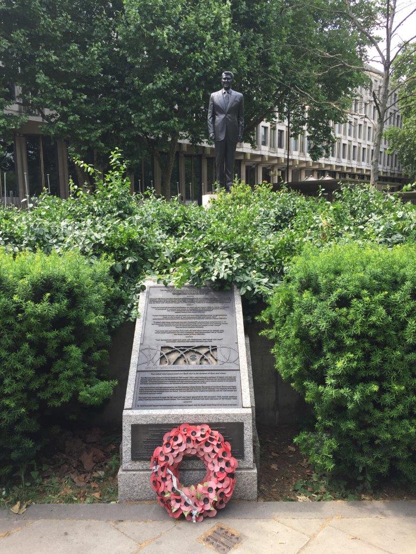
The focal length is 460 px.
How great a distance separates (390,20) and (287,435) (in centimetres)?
1542

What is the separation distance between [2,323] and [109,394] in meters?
1.04

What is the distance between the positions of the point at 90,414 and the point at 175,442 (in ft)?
4.53

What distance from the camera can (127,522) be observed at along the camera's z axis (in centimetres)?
314

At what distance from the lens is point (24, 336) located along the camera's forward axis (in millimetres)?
3475

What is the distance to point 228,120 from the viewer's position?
36.3 ft

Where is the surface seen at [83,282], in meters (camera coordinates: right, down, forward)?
(-1.04, 0.05, 3.85)

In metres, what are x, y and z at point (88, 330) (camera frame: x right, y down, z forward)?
(-1.01, 0.45, 3.89)

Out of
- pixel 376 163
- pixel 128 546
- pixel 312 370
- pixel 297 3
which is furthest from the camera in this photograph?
pixel 297 3

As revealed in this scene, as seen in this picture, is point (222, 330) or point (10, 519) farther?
point (222, 330)

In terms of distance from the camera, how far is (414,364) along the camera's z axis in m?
3.28

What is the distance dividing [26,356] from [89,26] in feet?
67.2

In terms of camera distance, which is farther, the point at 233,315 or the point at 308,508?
the point at 233,315

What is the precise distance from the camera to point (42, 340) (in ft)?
11.8

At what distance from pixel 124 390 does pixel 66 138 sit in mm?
18551

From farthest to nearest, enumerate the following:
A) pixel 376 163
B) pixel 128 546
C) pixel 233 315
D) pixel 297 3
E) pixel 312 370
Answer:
pixel 297 3, pixel 376 163, pixel 233 315, pixel 312 370, pixel 128 546

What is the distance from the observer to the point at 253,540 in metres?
2.92

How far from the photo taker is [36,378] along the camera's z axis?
356cm

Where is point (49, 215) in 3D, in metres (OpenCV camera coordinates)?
(-2.16, -0.85, 6.30)

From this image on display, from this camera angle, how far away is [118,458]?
13.6 ft

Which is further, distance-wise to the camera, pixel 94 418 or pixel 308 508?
pixel 94 418

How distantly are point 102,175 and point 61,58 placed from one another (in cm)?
960

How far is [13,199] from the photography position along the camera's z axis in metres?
25.3
